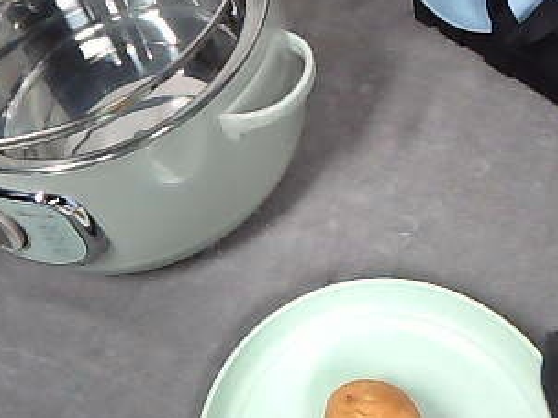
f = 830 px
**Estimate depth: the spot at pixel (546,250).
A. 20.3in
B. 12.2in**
A.

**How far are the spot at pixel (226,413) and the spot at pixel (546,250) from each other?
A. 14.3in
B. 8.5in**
B.

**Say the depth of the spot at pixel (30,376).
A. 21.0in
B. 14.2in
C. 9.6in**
A.

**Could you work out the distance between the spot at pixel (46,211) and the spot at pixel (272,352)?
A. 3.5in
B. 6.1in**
B.

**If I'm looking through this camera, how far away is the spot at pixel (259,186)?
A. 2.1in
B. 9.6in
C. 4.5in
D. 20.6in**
D.

